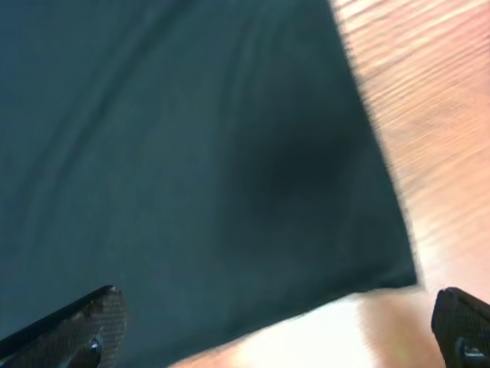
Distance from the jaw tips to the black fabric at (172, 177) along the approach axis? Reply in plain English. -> Close to 17.0 centimetres.
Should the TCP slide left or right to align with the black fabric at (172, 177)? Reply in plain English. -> Left for the black fabric at (172, 177).
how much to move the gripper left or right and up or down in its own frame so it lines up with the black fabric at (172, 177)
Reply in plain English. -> Move 8.6 centimetres left and 3.4 centimetres down.
